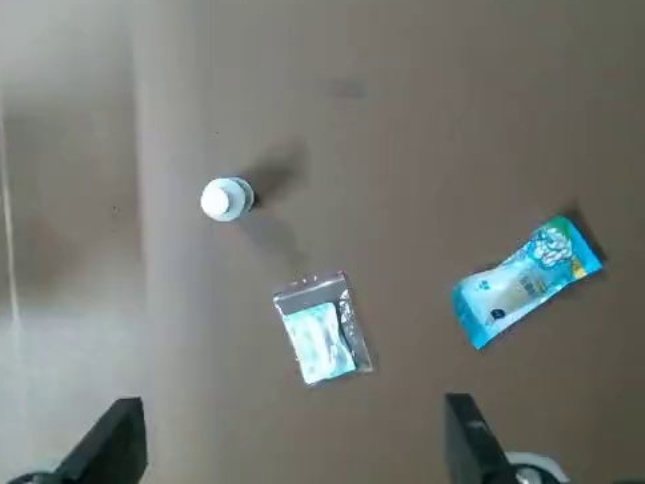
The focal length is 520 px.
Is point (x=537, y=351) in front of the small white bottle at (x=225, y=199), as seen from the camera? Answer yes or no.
no
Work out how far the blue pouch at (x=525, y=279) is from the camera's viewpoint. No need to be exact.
Depth: 60 centimetres.
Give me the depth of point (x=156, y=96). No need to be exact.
Somewhere near 60 centimetres.
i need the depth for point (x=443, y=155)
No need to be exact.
That's 59 centimetres.
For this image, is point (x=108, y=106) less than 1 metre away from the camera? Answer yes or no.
yes
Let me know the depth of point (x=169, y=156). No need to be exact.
That's 61 centimetres.
